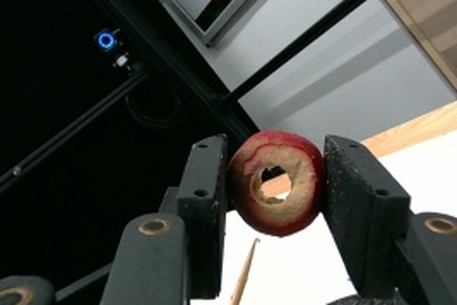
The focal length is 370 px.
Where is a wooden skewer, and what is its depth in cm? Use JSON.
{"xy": [250, 256], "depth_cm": 46.8}
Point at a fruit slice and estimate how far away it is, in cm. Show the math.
Position in the image: (274, 149)
Endpoints: (276, 131), (276, 235)
Apparent span = 235 - 131 = 104 px
Actual span ≈ 3.1 cm
Depth = focal length · actual span / apparent span = 370 · 3.1 / 104 = 11.0 cm
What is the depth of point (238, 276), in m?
0.450
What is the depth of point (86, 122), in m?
1.340
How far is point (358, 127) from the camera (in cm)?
166.0
